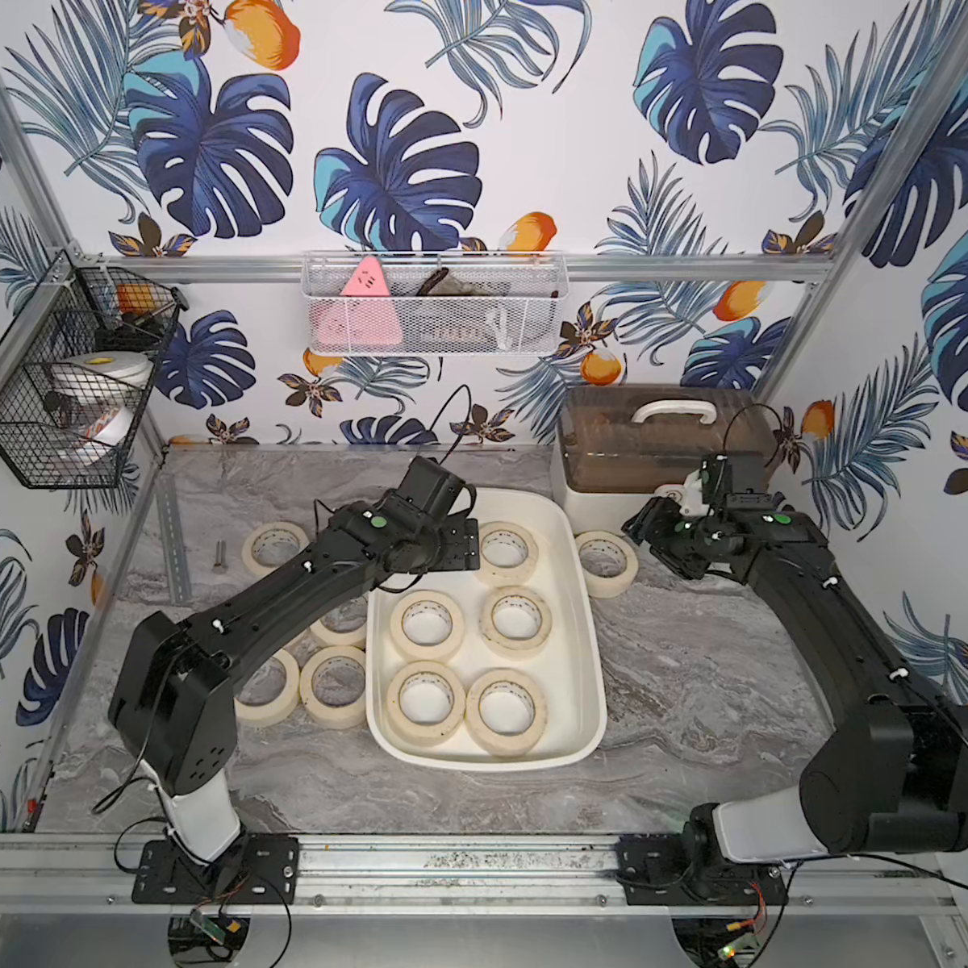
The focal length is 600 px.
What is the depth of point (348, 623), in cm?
98.0
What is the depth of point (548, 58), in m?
0.751
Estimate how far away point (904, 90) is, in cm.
78.1
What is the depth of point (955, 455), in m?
0.746
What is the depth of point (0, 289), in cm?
81.4
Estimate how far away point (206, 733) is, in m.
0.462
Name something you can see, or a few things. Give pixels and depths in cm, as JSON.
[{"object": "cream tape roll", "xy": [515, 622], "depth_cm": 97.5}, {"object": "cream tape roll", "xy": [426, 624], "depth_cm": 97.3}, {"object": "pink triangle in basket", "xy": [365, 315], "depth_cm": 89.9}, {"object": "cream tape roll", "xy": [494, 743], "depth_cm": 83.3}, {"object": "perforated metal DIN rail", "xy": [167, 490], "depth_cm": 117.7}, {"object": "white object in black basket", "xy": [92, 411], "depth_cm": 84.6}]
